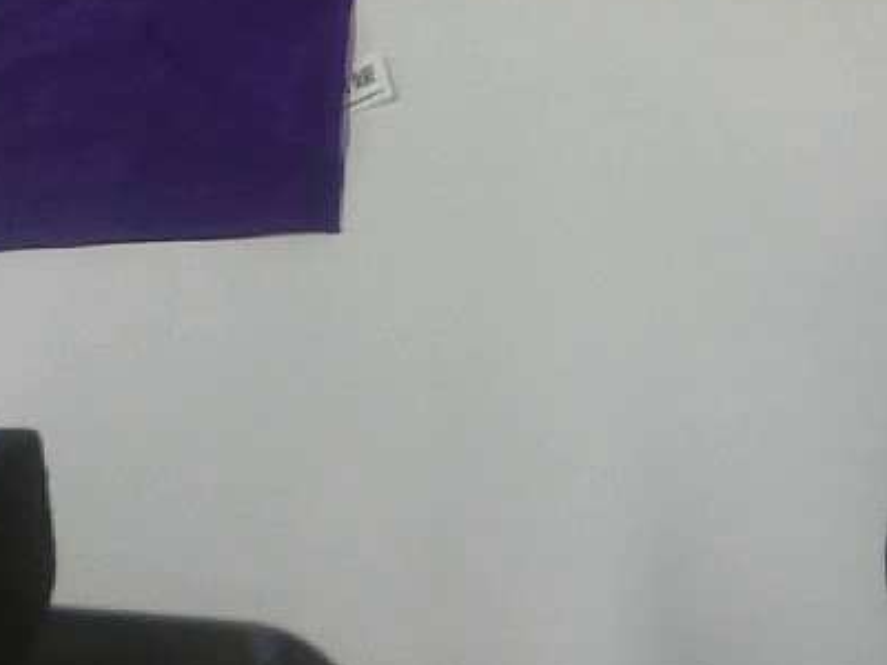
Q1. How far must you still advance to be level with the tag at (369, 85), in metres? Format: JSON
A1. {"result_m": 0.332}

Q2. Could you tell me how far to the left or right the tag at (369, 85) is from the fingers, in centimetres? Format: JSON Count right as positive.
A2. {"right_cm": -3.2}

